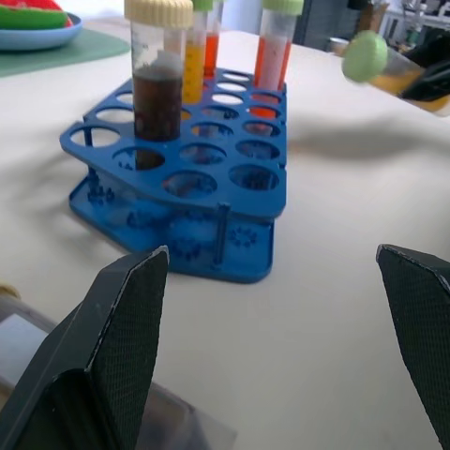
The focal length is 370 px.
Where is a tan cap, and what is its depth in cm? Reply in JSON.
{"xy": [159, 18], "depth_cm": 18.1}
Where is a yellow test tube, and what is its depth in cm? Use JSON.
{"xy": [197, 35], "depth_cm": 25.0}
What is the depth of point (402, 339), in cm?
9.1
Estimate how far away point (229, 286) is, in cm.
19.6
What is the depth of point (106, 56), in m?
0.52
